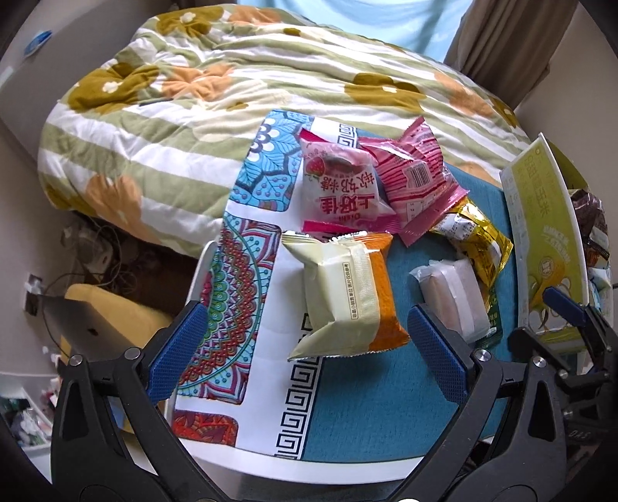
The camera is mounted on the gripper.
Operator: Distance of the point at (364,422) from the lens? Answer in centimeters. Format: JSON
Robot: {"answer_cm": 17.6}
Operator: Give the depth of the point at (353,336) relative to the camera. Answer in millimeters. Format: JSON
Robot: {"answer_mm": 166}
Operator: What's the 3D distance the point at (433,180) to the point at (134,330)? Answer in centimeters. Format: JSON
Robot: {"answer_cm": 69.8}
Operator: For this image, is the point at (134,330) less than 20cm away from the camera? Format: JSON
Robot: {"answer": false}
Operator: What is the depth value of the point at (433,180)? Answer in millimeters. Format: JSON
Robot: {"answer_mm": 219}
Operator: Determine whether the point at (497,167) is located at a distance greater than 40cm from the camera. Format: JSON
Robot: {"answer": true}
